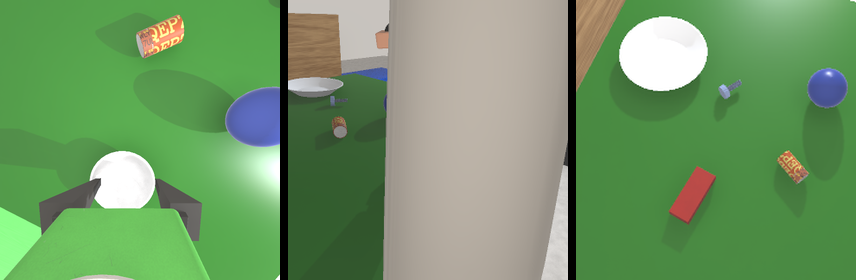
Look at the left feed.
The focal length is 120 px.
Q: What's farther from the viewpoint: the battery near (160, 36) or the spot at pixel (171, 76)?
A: The spot at pixel (171, 76).
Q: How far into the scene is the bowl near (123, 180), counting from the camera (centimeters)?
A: 17.5 centimeters.
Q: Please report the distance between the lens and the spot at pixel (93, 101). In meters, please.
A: 0.164 meters.
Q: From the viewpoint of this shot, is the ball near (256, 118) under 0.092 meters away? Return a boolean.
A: False
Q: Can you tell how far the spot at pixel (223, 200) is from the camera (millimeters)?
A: 188 millimeters.
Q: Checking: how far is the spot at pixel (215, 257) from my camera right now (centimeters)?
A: 20.0 centimeters.
